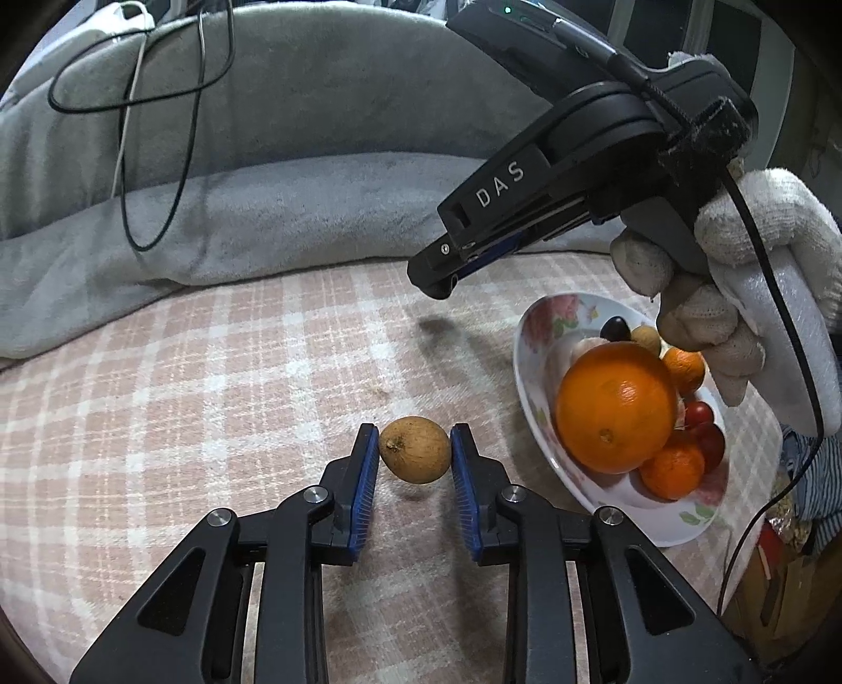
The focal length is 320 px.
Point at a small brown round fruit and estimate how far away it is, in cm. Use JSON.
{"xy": [416, 456], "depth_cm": 11.8}
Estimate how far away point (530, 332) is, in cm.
17.4
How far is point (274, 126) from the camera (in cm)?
17.6
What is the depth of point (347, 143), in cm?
21.0
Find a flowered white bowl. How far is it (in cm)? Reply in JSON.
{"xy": [532, 369], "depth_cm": 16.0}
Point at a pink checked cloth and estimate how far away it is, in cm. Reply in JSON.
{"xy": [211, 400], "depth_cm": 14.2}
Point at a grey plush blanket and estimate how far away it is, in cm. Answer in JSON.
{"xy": [263, 211], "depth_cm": 18.1}
